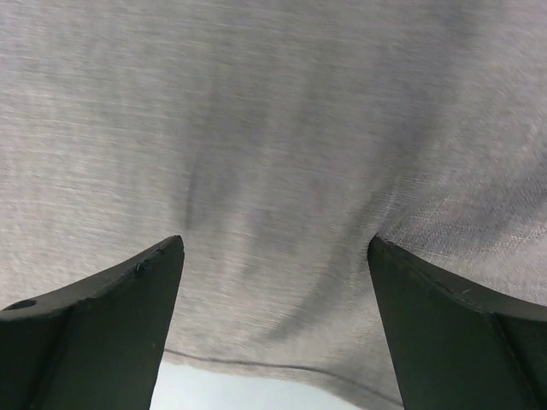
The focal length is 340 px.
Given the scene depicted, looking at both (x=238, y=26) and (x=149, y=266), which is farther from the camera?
(x=238, y=26)

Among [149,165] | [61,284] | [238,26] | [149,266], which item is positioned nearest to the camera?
[149,266]

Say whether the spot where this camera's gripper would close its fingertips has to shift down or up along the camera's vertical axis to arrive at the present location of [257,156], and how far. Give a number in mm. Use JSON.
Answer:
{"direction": "up", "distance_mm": 38}

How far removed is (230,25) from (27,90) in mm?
101

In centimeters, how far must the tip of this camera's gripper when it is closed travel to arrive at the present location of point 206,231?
3.6

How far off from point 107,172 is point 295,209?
0.09 meters

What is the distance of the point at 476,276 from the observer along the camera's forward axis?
156 mm

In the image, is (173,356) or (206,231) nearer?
(206,231)

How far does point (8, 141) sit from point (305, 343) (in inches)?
7.26

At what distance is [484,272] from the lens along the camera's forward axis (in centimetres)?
15.4

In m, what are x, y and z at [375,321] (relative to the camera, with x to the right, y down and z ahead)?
(0.052, 0.061, 0.169)

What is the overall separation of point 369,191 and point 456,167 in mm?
38

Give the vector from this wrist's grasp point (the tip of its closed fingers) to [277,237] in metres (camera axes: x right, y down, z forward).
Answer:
(0.002, -0.001, 0.010)

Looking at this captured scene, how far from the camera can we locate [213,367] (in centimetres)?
19.5

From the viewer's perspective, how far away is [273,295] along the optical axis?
171 mm

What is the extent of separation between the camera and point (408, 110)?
13.5cm

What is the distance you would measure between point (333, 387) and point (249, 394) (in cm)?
5.2

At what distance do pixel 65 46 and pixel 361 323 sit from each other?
0.19m

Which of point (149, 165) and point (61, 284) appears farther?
point (61, 284)

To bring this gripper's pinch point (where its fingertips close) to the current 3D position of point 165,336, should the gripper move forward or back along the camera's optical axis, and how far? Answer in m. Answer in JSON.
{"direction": "back", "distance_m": 0.023}

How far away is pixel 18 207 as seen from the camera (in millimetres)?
174

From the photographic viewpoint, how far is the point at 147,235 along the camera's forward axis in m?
0.17

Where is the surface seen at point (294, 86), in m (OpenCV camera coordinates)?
(0.008, -0.049, 0.137)

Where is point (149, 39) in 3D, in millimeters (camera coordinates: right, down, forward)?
(-53, -69, 138)

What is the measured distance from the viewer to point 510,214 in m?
0.14

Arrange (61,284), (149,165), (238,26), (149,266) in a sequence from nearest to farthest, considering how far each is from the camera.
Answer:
(149,266)
(238,26)
(149,165)
(61,284)

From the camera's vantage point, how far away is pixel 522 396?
0.06m
